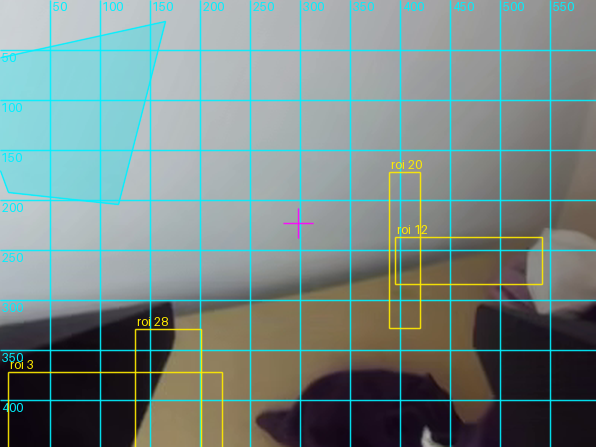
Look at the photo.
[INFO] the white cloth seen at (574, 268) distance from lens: 0.616 meters.
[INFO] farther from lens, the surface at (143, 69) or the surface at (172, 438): The surface at (143, 69).
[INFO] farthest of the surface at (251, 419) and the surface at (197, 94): The surface at (197, 94).
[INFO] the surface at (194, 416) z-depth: 0.441 meters.
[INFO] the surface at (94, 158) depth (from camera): 0.541 meters.
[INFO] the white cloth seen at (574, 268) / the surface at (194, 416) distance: 0.507 meters.
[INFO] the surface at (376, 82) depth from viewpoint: 0.672 meters.
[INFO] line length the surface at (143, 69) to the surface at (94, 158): 0.114 meters.
